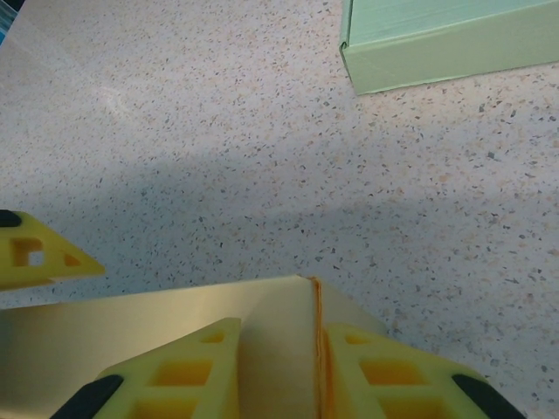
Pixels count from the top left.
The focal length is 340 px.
Is it point (520, 379) or point (465, 211) that's closer to the camera? Tell me briefly.
Answer:
Point (520, 379).
Of the two, point (238, 144) and point (152, 327), which is closest to the camera? Tell me briefly.
Answer:
It's point (152, 327).
Point (360, 49) is how far from the camera? Tell me briefly.
Answer:
I'd say 20.0cm.
What is the direct line distance between point (118, 320) and point (152, 327)? Tell me briefly.
Answer:
Straight line: 1.6cm.
Now determine: point (118, 320) or point (182, 366), which is farther from the camera? Tell me briefly.
Answer:
Point (118, 320) is further away.
